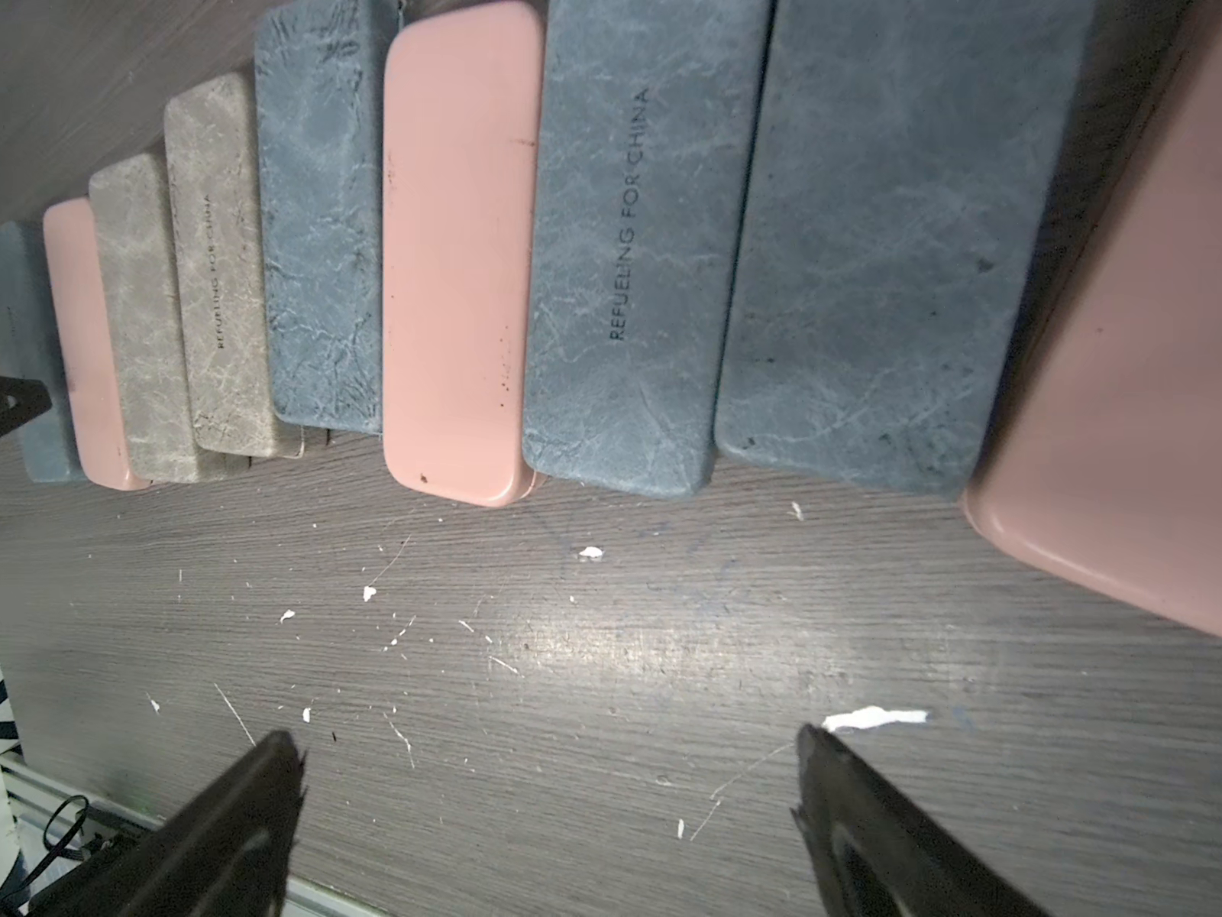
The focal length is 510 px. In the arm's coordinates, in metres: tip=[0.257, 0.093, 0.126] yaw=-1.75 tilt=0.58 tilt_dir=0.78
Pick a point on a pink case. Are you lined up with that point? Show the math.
Pink case: at (1162, 380)
Going straight down, the gripper lands at: (711, 564)
Error right in the image ≈ 0.101 m
Error up in the image ≈ 0.065 m
Image right, in the arm's axes = (cos(yaw), sin(yaw)) = (cos(-1.75), sin(-1.75)) = (-0.178, -0.984)
Image up, in the arm's axes = (-sin(yaw), cos(yaw)) = (0.984, -0.178)
Move = error right × image right + error up × image up = 0.101 × (-0.178, -0.984) + 0.065 × (0.984, -0.178) = (0.046, -0.111) m
Goal = tip + move = (0.257, 0.093) + (0.046, -0.111) = (0.303, -0.018) m
Distance to move = √(0.046² + (-0.111)²) = 0.120 m
Lined up (within 0.02 m)? 0.120 ≥ 0.02, so no
